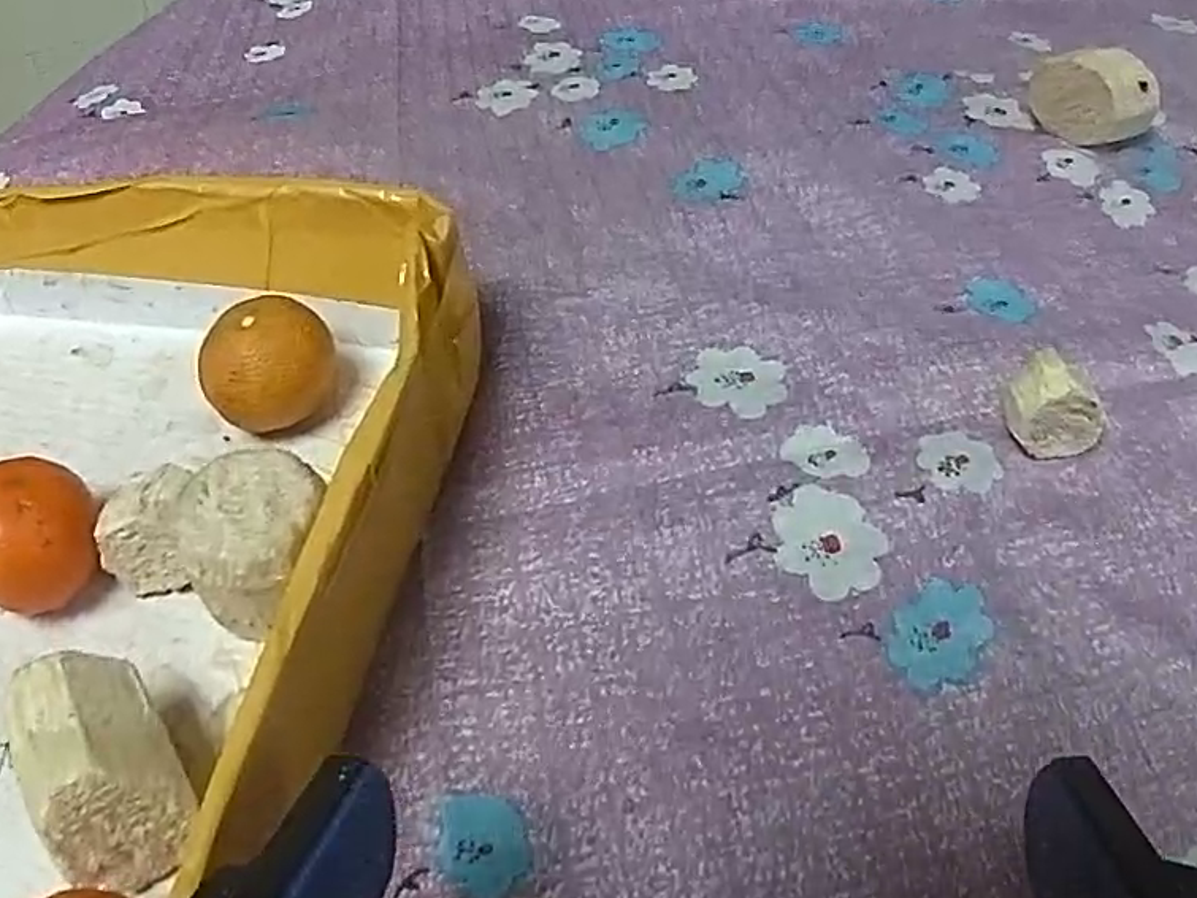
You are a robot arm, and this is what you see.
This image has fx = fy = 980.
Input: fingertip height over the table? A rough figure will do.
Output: about 3 centimeters
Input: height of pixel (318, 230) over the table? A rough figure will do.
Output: about 3 centimeters
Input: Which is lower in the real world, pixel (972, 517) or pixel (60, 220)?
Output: pixel (972, 517)
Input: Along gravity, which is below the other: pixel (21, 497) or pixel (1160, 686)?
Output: pixel (1160, 686)
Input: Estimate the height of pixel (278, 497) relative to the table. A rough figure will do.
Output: about 3 centimeters
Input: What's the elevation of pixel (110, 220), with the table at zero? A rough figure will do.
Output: about 3 centimeters
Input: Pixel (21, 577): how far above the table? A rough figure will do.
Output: about 2 centimeters
